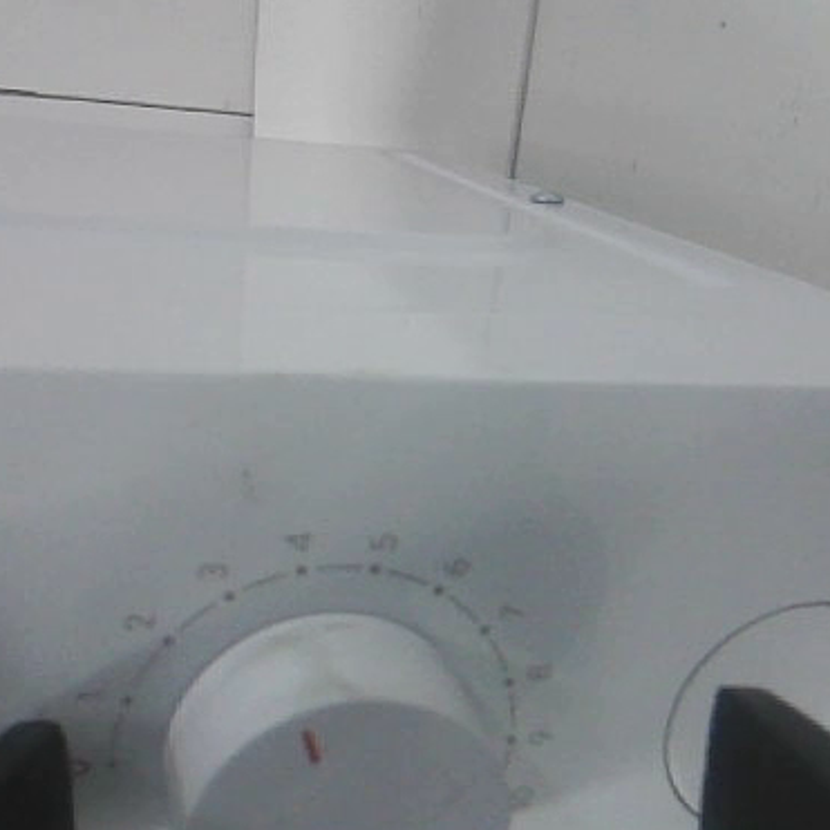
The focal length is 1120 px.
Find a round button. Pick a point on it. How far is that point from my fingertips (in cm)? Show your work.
Where the fingertips would meet: at (367, 785), depth ≈ 12.0 cm
Round button: at (332, 759), depth ≈ 11.5 cm
Forward = object depth − fingertip depth = 11.5 − 12.0 = -0.5 cm
Right of the fingertips ≈ -0.4 cm
Down from the fingertips ≈ -0.4 cm
Distance = √(forward² + right² + down²) = √((-0.5)² + (-0.4)² + (-0.4)²) = 0.8 cm
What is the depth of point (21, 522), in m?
0.12
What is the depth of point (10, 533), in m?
0.12
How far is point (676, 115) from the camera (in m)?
0.27
